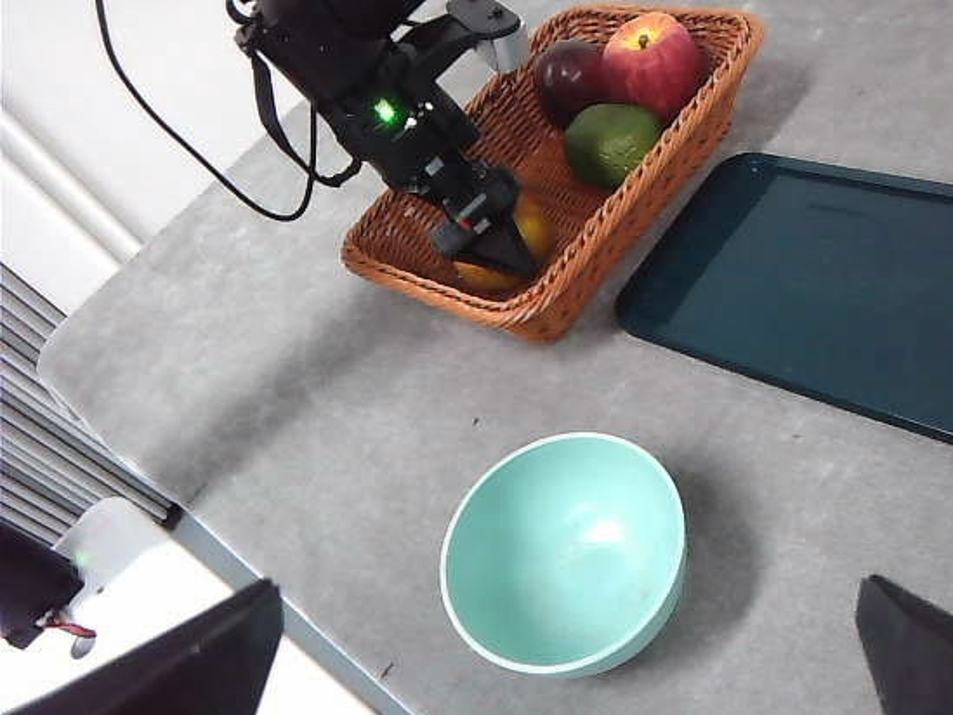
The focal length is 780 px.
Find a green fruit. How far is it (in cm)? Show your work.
Location: (613, 143)
Opposite edges: (576, 175), (639, 106)
Span in the image = sqrt((639 - 576)^2 + (175 - 106)^2) = 93 px
True span: about 6.2 cm
Distance = focal length * true span / span in the image = 780 * 6.2 / 93 = 52.0 cm
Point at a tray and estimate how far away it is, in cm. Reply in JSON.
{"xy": [887, 297], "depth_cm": 44.0}
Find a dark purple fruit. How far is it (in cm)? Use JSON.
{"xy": [566, 77], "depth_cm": 56.3}
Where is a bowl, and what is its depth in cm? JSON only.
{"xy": [566, 552], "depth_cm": 41.7}
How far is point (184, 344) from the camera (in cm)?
65.5
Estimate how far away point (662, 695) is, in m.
0.36
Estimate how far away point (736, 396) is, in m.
0.44
